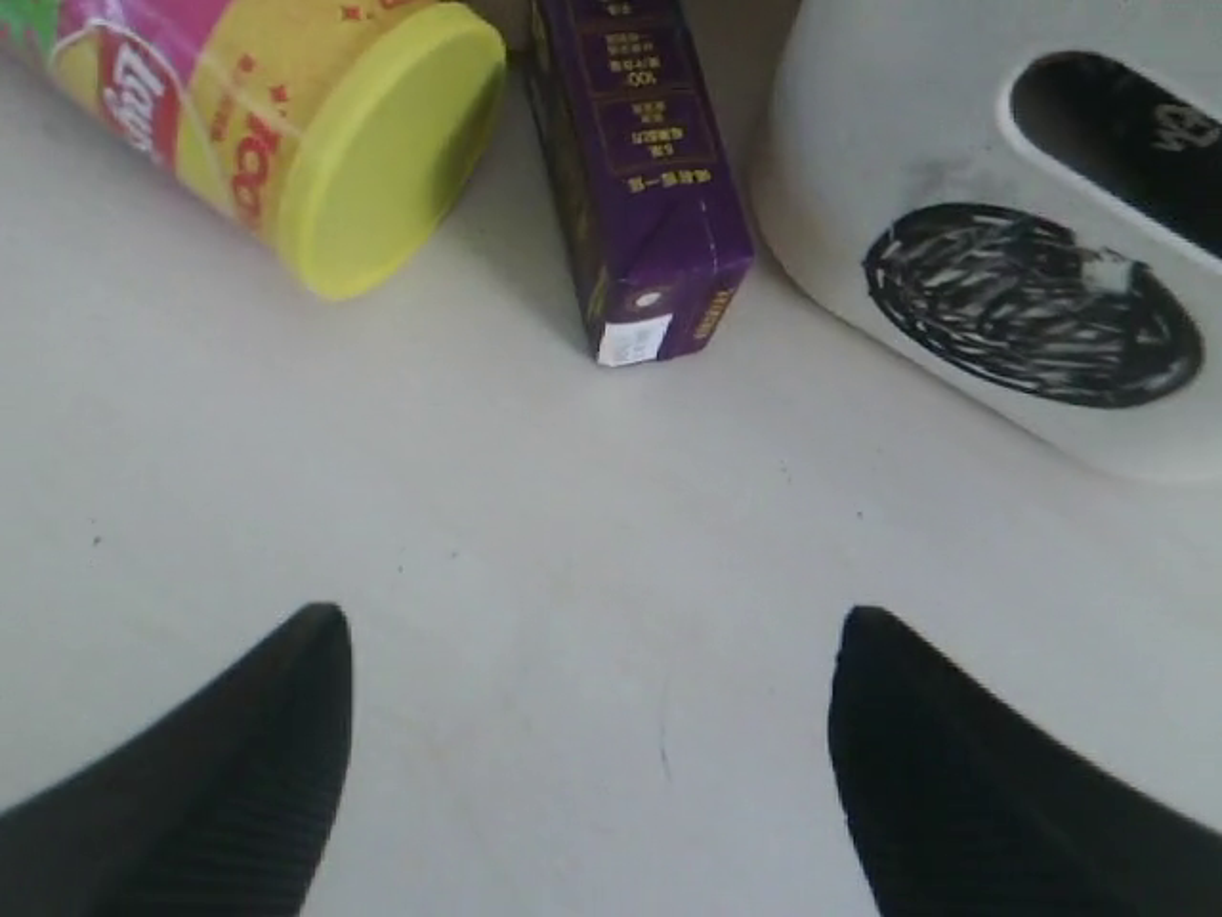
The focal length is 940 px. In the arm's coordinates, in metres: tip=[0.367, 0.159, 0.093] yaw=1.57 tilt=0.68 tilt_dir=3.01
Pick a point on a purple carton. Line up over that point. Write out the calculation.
Purple carton: at (642, 182)
Going straight down, the gripper lands at: (548, 695)
Error right in the picture ≈ 0.014 m
Error up in the picture ≈ 0.104 m
Picture right, in the arm's axes = (cos(yaw), sin(yaw)) = (cos(1.57), sin(1.57)) = (0.001, 1.000)
Picture up, in the arm's axes = (-sin(yaw), cos(yaw)) = (-1.000, 0.001)
Move = error right · picture right + error up · picture up = 0.014 · (0.001, 1.000) + 0.104 · (-1.000, 0.001) = (-0.104, 0.014) m
Target = tip + move = (0.367, 0.159) + (-0.104, 0.014) = (0.263, 0.173) m
Distance to move = √((-0.104)² + 0.014²) = 0.105 m
Lined up already (within 0.02 m)? 0.105 ≥ 0.02, so no
